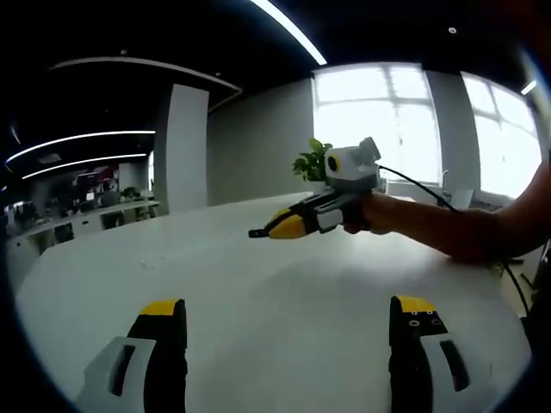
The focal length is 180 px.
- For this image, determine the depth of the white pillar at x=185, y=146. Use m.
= 2.03
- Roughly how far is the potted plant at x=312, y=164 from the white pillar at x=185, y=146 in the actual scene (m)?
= 1.90
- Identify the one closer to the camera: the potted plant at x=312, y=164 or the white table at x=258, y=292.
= white table
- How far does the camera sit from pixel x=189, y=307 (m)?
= 0.18
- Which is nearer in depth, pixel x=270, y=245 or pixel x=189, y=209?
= pixel x=270, y=245
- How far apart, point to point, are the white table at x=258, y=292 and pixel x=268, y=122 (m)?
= 2.86
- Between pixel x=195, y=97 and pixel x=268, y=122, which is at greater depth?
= pixel x=268, y=122
